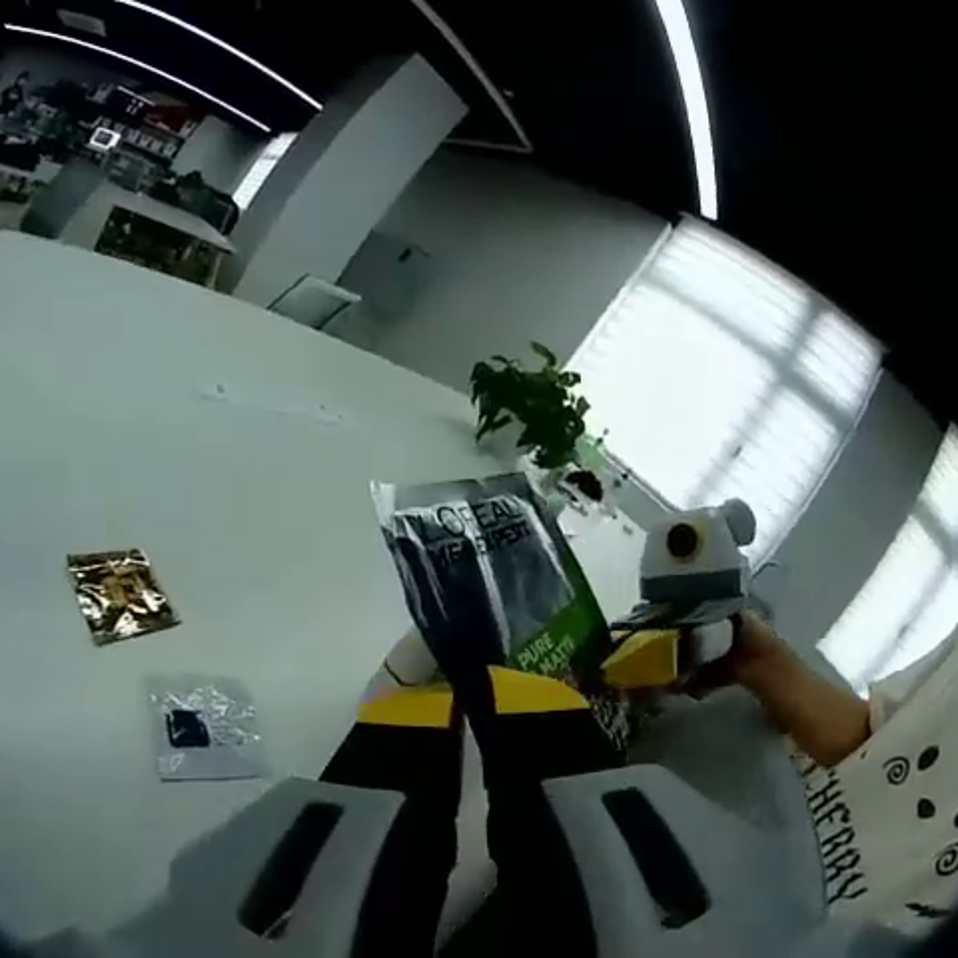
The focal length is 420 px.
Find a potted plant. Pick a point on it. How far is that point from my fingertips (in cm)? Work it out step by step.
Where the fingertips would meet: pixel (454, 640), depth ≈ 12.4 cm
Potted plant: pixel (535, 400), depth ≈ 107.7 cm
Ahead = object depth - fingertip depth = 107.7 - 12.4 = 95.3 cm
Right of the fingertips ≈ 19.2 cm
Down from the fingertips ≈ -25.1 cm
Distance = √(ahead² + right² + down²) = √(95.3² + 19.2² + (-25.1)²) = 100.4 cm
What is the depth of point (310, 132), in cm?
210.7
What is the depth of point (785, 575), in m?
1.871
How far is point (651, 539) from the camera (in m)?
0.272
